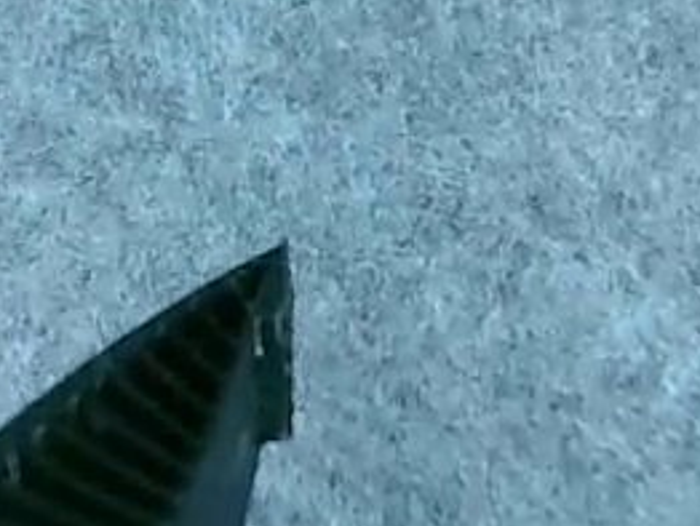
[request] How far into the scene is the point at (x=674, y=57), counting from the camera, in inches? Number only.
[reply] 6.4
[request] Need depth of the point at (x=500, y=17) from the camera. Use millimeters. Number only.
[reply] 167
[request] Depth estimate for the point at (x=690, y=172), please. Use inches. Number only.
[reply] 6.4
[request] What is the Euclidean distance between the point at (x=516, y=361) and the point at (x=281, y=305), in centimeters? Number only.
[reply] 5.0
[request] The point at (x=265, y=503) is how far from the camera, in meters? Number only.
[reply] 0.171
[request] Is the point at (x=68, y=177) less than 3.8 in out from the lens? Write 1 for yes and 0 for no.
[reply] 0
